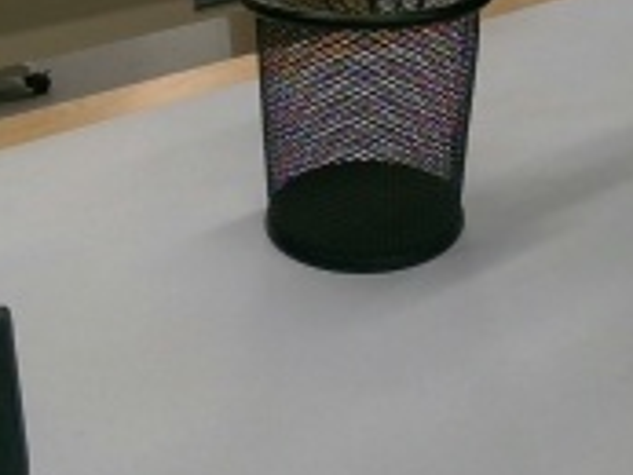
The additional distance from the camera to the surface at (38, 93), beyond the surface at (349, 403), is 177.5 cm.
From where the picture was taken, the surface at (166, 345) is about 27.2 cm away.
The surface at (166, 345) and the surface at (623, 104) sit about 28.9 cm from each other.
The camera sees the surface at (316, 180) at a depth of 29.6 cm.
Seen from the camera, of the surface at (477, 250) and the surface at (612, 166) the further one is the surface at (612, 166).
From the lens, the surface at (623, 104) is about 43.2 cm away.
